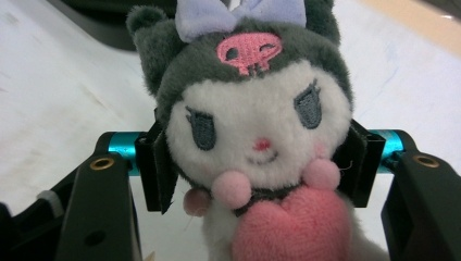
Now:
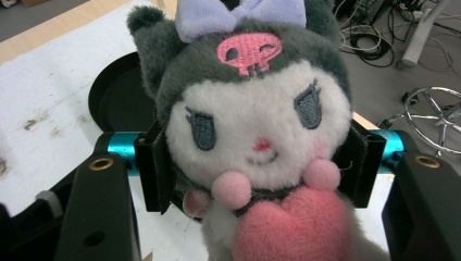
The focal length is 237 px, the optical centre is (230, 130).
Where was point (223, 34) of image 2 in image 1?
moved
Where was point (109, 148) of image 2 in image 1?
on the gripper
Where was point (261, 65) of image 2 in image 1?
moved
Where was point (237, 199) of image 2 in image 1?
moved
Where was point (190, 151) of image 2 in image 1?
moved
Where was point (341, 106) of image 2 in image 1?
moved
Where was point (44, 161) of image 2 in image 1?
out of view
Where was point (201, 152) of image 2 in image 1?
moved
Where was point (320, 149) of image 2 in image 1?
moved
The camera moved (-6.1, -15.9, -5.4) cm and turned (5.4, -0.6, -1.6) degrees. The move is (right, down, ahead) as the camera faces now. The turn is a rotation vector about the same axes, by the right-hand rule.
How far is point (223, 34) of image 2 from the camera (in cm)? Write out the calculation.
In image 1: it moved, so can't triangulate
Estimated depth ≈ 7.5 cm
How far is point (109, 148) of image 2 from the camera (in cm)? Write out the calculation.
In image 1: it moves with the camera, so can't triangulate
Estimated depth ≈ 8.3 cm
